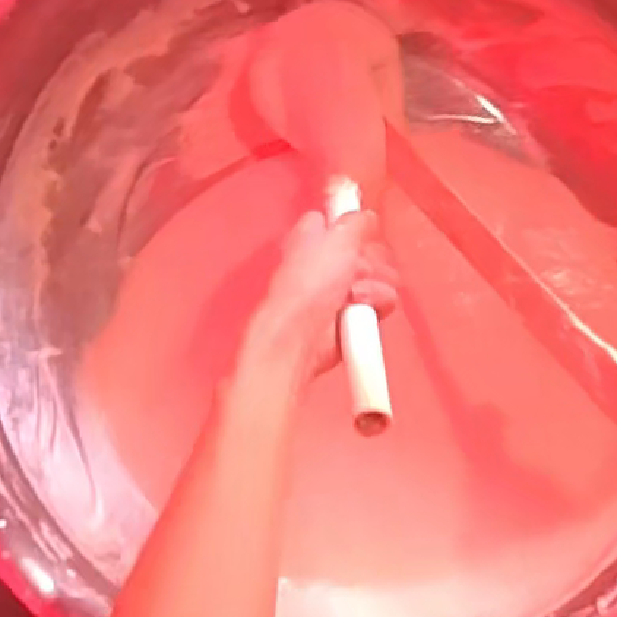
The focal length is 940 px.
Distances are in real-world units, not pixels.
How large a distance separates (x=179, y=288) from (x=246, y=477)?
0.843 feet

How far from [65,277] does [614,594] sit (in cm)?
42.1

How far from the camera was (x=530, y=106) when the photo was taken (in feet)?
2.184

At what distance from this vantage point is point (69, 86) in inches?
24.51

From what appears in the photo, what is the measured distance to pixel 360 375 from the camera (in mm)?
458

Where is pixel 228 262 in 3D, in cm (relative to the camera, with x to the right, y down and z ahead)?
(-5.6, -3.2, 65.6)

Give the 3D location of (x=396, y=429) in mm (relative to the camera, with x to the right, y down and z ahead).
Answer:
(62, 85, 667)

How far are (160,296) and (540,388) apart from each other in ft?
0.890

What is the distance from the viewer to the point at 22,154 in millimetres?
614

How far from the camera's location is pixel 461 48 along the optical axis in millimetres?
656

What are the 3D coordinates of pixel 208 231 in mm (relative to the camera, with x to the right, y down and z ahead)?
(-70, -54, 658)

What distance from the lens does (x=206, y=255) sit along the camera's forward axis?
65.6 centimetres

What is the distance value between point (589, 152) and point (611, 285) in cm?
9.6

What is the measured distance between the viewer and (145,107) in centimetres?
67.0

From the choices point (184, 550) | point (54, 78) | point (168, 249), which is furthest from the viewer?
point (168, 249)

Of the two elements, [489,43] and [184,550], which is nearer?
[184,550]

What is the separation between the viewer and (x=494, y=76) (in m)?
0.664

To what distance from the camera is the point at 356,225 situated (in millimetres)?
521

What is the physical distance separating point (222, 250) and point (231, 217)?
0.025 meters

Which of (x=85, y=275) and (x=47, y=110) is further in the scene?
(x=85, y=275)

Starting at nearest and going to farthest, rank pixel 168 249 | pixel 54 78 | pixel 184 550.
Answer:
pixel 184 550 → pixel 54 78 → pixel 168 249

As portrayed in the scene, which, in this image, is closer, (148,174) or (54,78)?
(54,78)

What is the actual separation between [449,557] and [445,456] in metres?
0.067
